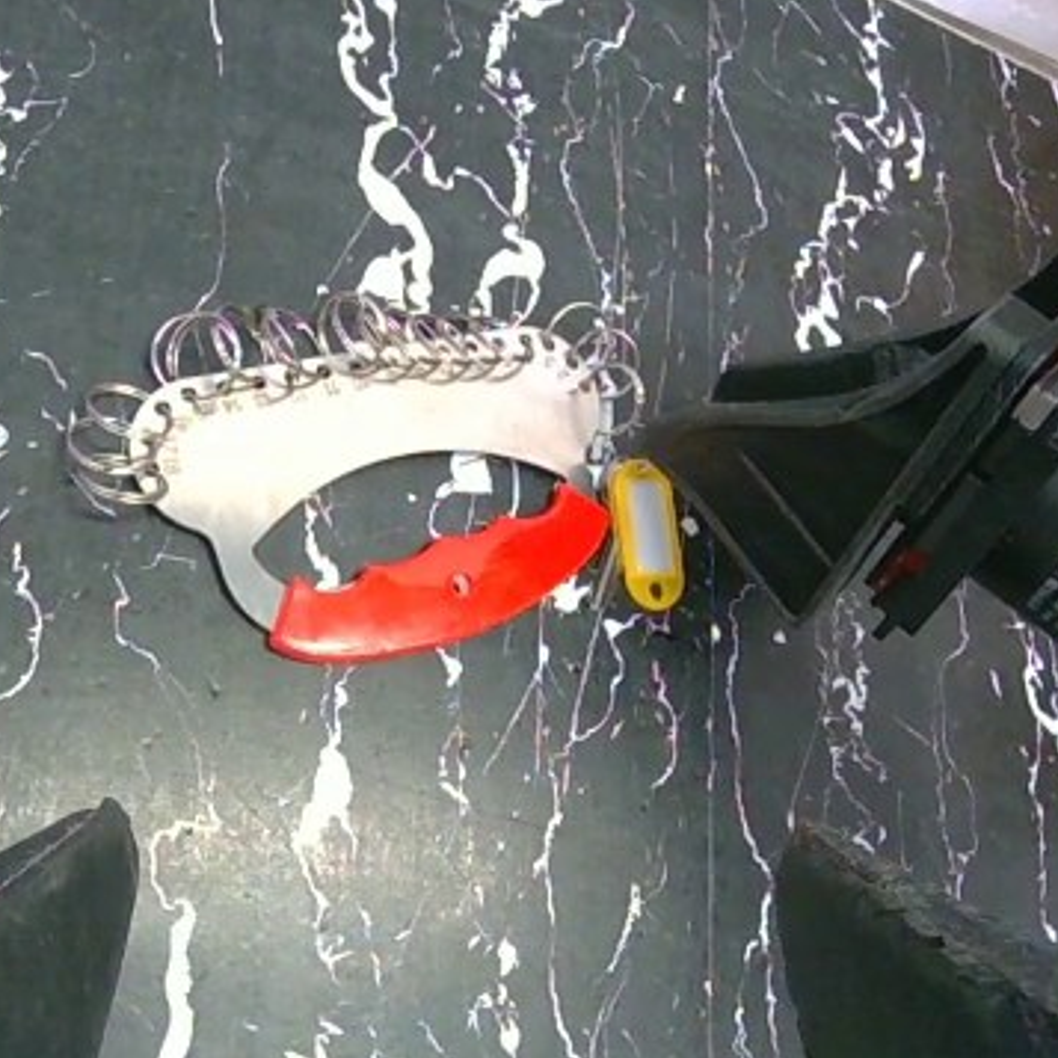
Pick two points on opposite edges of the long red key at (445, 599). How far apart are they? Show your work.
Physical span ≈ 2.9 cm
Edges: (427, 547), (461, 642)
Span in pixels = sqrt((461 - 427)^2 + (642 - 547)^2) = 101 px
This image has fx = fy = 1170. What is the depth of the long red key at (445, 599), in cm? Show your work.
Depth = focal length * physical span / span in pixels = 1170 * 2.9 / 101 = 33.6 cm
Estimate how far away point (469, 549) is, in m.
0.339
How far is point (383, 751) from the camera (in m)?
0.320
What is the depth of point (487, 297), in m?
0.363
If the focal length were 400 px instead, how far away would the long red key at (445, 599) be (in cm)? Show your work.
Depth = focal length * physical span / span in pixels = 400 * 2.9 / 101 = 11.5 cm
